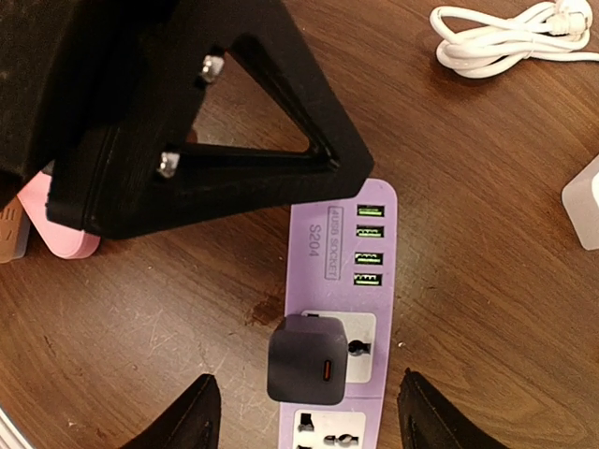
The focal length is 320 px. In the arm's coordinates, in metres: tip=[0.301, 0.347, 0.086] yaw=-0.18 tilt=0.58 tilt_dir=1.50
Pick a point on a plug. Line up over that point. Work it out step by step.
Plug: pixel (309, 345)
Where the gripper would land: (311, 383)
Error right in the picture ≈ -0.001 m
Error up in the picture ≈ 0.014 m
Picture right, in the arm's axes = (cos(yaw), sin(yaw)) = (cos(-0.18), sin(-0.18)) = (0.984, -0.179)
Picture up, in the arm's axes = (-sin(yaw), cos(yaw)) = (0.179, 0.984)
Move = error right × picture right + error up × picture up = -0.001 × (0.984, -0.179) + 0.014 × (0.179, 0.984) = (0.002, 0.014) m
Target = tip + move = (0.301, 0.347) + (0.002, 0.014) = (0.303, 0.361) m
Distance to move = √(0.002² + 0.014²) = 0.014 m
Lined up before moving (within 0.02 m)? 0.014 < 0.02, so yes
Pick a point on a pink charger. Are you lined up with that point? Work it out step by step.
Pink charger: pixel (67, 243)
Where the gripper would land: (311, 383)
Error right in the picture ≈ -0.141 m
Error up in the picture ≈ 0.054 m
Picture right, in the arm's axes = (cos(yaw), sin(yaw)) = (cos(-0.18), sin(-0.18)) = (0.984, -0.179)
Picture up, in the arm's axes = (-sin(yaw), cos(yaw)) = (0.179, 0.984)
Move = error right × picture right + error up × picture up = -0.141 × (0.984, -0.179) + 0.054 × (0.179, 0.984) = (-0.129, 0.078) m
Target = tip + move = (0.301, 0.347) + (-0.129, 0.078) = (0.172, 0.425) m
Distance to move = √((-0.129)² + 0.078²) = 0.151 m
Lined up (within 0.02 m)? 0.151 ≥ 0.02, so no
